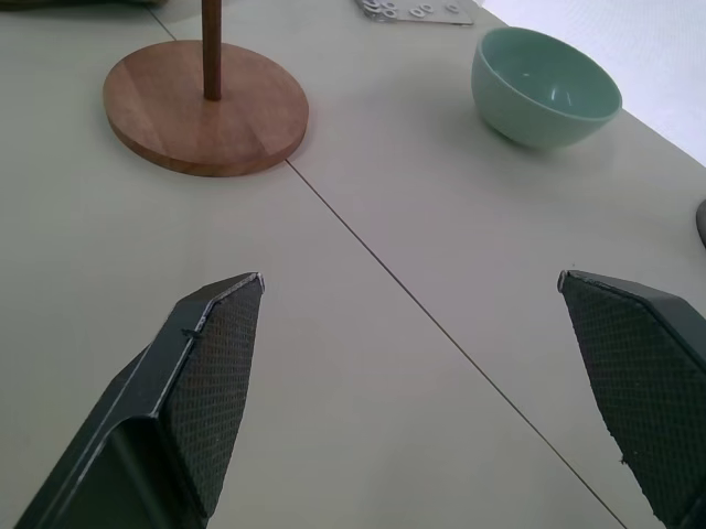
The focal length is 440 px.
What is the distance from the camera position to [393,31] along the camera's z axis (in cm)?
46.9

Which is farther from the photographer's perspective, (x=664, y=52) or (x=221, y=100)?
(x=664, y=52)

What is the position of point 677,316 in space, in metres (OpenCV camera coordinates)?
(0.053, 0.009, 0.069)

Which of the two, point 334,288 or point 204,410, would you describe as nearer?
point 204,410

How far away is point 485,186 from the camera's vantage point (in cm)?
34.9

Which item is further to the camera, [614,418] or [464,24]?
[464,24]

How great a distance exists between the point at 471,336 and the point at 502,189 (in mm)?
147

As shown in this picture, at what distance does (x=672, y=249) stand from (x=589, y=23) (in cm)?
38.1

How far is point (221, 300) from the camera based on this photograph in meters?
0.08

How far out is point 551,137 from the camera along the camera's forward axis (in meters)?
0.37

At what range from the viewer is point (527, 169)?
377mm

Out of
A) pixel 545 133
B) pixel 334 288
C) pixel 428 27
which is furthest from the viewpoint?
pixel 428 27

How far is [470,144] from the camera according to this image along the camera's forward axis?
14.86 inches

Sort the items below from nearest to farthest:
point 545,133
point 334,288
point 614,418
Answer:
point 614,418 < point 334,288 < point 545,133

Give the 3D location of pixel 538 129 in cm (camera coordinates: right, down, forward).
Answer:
(16.0, -11.3, 36.8)

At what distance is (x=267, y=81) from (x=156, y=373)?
323mm

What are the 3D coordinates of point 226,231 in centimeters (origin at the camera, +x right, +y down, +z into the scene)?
(-7.3, -1.8, 26.1)

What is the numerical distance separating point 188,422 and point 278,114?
293 mm

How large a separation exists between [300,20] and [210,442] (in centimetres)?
45.0

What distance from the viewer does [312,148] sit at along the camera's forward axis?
32.6cm

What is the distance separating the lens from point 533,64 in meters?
0.42

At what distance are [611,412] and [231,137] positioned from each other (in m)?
0.28

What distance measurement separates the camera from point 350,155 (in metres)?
0.33
